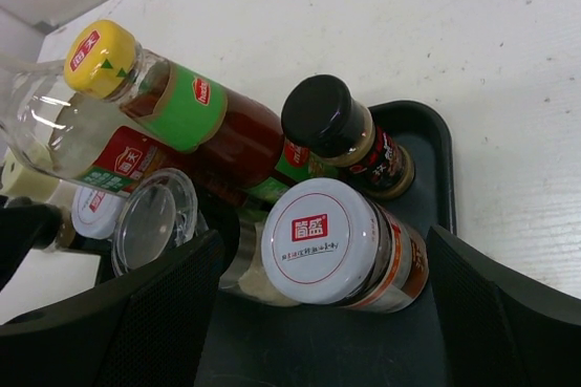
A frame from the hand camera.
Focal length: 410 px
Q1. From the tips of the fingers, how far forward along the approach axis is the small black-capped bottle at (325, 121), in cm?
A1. Around 7.5 centimeters to go.

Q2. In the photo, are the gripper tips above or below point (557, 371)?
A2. In the photo, the gripper tips are above point (557, 371).

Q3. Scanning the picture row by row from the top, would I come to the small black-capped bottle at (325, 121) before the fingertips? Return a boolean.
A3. True.

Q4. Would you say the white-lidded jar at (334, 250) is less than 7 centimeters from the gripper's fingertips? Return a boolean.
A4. true

